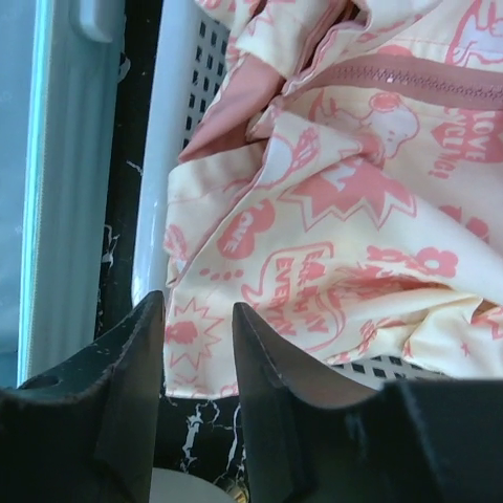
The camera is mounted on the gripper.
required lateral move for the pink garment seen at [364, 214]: right
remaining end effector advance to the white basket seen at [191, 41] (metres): 0.099
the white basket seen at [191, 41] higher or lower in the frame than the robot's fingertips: higher
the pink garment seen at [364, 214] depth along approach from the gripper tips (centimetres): 3.1
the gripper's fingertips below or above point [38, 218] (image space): below
